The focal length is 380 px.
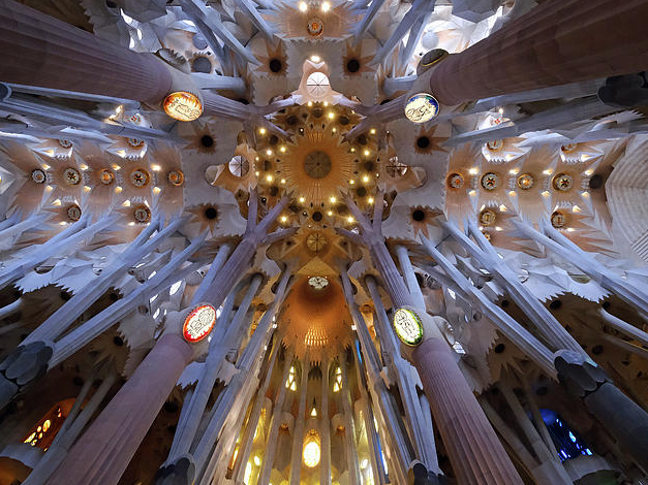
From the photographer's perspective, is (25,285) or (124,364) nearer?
(25,285)

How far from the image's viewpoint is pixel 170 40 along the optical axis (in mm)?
16695

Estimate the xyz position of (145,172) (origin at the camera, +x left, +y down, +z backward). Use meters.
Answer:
(8.28, -3.23, -17.51)

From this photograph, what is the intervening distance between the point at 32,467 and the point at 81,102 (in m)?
11.5

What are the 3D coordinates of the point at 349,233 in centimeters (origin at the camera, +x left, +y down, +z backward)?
(-116, -41, -1739)

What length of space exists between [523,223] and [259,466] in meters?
16.2

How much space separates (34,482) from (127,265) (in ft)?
21.6

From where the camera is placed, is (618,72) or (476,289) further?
(476,289)

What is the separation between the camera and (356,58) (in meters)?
15.1

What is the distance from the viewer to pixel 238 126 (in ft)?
53.8

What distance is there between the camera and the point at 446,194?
16.8 metres

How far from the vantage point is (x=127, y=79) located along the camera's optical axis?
7.41 m

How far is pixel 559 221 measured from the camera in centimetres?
1692

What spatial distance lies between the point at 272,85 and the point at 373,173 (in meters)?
6.84

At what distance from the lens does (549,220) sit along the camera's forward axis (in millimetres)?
16332

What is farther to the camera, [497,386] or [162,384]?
[497,386]

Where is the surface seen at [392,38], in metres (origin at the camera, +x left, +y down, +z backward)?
(-2.34, -7.04, -13.11)

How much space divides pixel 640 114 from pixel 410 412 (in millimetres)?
9564

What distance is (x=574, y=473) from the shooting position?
12114mm

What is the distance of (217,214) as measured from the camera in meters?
16.7

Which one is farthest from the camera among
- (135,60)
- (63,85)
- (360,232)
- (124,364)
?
(360,232)

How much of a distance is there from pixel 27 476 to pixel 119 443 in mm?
8269

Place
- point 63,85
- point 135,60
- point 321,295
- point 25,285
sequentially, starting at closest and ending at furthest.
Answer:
point 63,85 → point 135,60 → point 25,285 → point 321,295
